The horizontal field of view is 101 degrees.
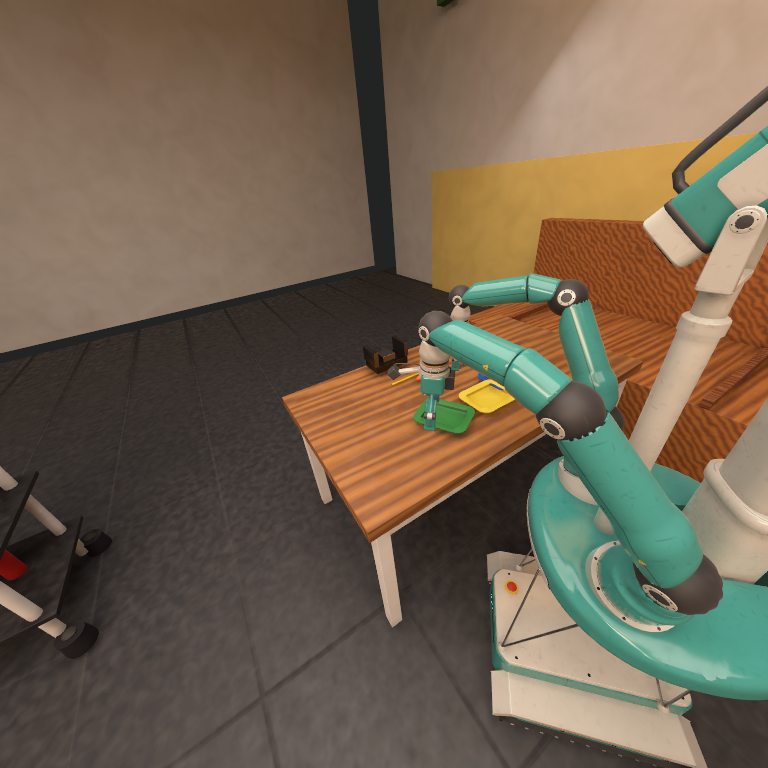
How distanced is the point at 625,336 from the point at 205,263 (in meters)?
5.726

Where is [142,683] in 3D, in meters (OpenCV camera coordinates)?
(-0.920, 1.141, 1.204)

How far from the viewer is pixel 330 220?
233.17 inches

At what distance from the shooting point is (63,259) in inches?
169.79

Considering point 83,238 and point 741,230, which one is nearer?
point 741,230

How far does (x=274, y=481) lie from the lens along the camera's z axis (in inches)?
78.09

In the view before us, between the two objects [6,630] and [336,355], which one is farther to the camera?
[336,355]

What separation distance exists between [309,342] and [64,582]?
109.20 inches

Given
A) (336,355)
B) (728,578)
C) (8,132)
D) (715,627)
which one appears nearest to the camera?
(715,627)

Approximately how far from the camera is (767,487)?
564mm

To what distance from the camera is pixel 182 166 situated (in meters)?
4.545

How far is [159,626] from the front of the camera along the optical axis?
1362 mm

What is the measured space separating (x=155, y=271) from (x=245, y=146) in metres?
2.359

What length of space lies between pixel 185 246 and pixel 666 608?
20.418 feet

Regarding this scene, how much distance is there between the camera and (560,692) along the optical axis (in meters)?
0.970

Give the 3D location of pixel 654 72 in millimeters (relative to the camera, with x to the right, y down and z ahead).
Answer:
(1943, -2237, 2270)

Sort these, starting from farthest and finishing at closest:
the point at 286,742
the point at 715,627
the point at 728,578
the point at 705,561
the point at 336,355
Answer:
the point at 336,355 → the point at 286,742 → the point at 728,578 → the point at 715,627 → the point at 705,561

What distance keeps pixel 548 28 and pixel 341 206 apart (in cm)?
391.0

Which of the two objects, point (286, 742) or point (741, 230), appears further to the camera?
point (286, 742)

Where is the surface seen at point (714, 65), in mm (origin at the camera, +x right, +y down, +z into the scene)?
(2129, -2052, 2037)

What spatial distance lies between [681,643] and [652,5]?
3693 millimetres

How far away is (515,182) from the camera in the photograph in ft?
10.854

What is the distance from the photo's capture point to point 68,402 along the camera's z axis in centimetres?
305.6
